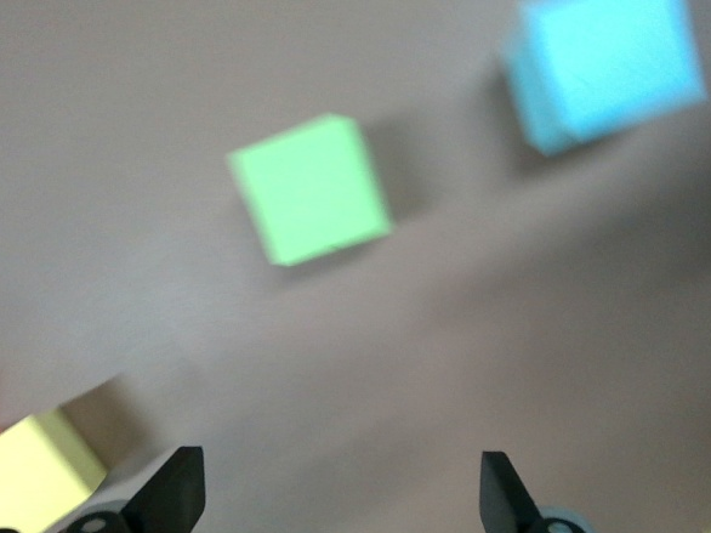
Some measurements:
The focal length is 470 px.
Put a dot at the midpoint of the yellow block at pixel (41, 470) and the green block at pixel (311, 188): is the yellow block at pixel (41, 470) to the dot's right or left?

left

If something is placed just right of the light blue block at pixel (596, 66) in the picture, is it on the side of the light blue block at pixel (596, 66) that faces the green block at pixel (311, 188)?

no

Which side of the light blue block at pixel (596, 66) would you tap to send it toward the middle of the picture, right or left?

right

